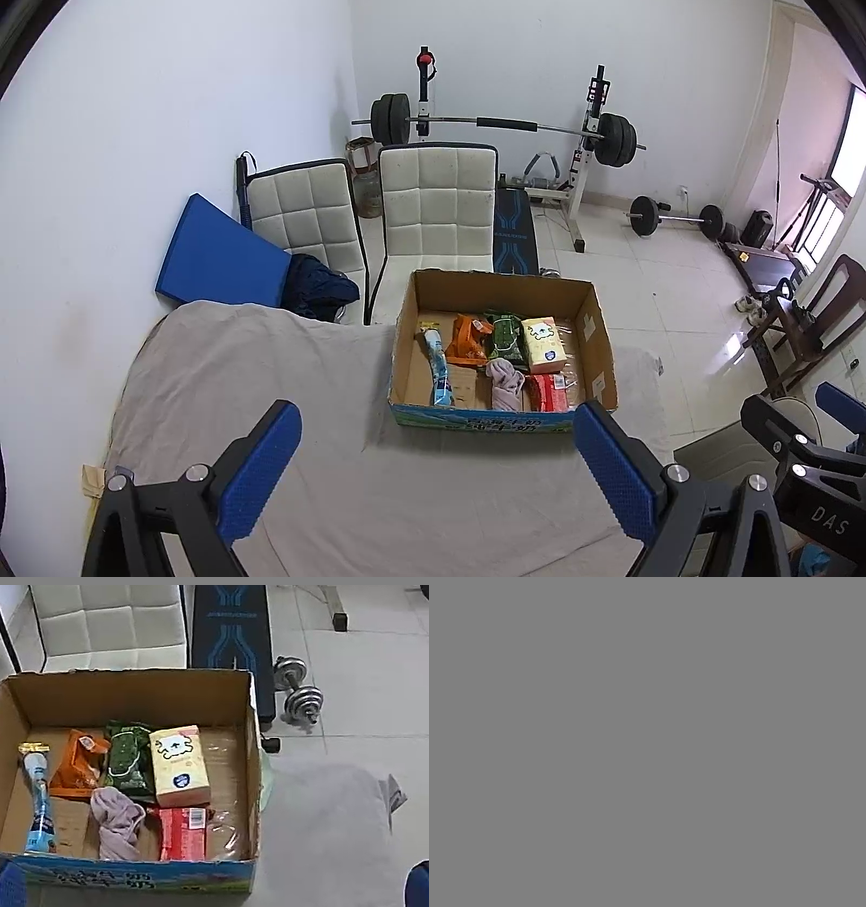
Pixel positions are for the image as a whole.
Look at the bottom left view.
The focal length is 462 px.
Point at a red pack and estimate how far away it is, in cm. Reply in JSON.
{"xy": [185, 833], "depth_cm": 50.8}
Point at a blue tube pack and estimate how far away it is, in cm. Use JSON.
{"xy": [41, 800], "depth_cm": 54.0}
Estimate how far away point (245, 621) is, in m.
1.653
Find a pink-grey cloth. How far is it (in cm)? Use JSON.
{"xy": [119, 822], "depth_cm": 49.8}
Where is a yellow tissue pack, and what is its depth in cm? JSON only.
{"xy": [179, 766], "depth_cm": 54.2}
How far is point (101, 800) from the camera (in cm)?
50.2
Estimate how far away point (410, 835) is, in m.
1.282
